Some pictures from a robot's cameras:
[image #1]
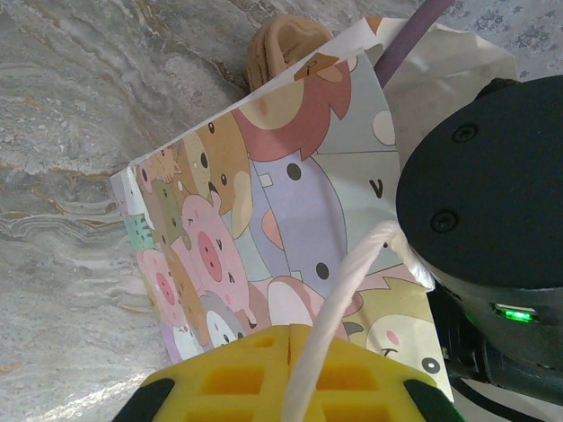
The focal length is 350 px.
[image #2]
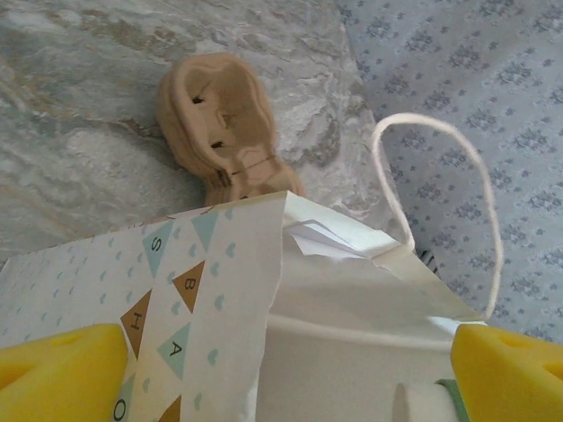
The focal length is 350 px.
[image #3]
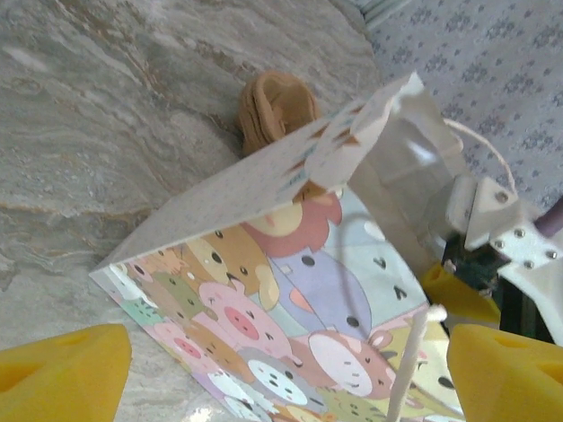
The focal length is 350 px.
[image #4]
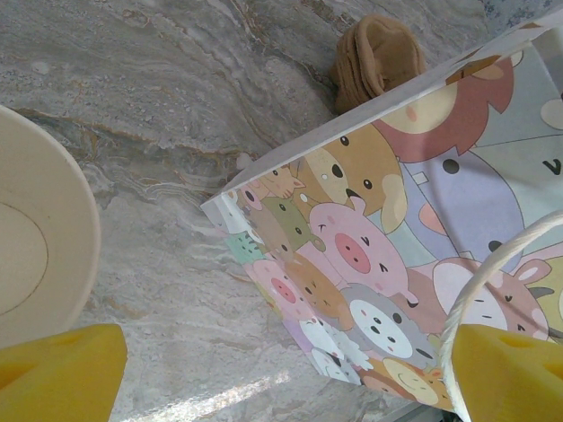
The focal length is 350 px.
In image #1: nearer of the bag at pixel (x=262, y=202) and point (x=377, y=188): point (x=377, y=188)
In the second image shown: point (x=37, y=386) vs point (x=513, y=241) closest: point (x=37, y=386)
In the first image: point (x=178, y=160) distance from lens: 201 millimetres
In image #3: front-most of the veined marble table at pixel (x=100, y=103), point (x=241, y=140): the veined marble table at pixel (x=100, y=103)
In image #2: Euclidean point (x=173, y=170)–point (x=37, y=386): 314 millimetres
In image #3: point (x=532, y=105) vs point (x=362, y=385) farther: point (x=532, y=105)
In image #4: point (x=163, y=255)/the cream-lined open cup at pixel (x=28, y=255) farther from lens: point (x=163, y=255)
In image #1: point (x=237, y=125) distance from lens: 151 millimetres
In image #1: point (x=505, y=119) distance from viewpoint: 83 millimetres
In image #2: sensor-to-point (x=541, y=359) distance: 69 millimetres
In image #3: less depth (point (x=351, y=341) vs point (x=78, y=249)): point (x=351, y=341)
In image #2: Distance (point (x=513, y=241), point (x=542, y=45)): 349 millimetres
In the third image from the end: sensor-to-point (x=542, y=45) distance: 551 millimetres
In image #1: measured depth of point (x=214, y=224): 191 millimetres
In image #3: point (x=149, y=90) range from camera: 386 millimetres
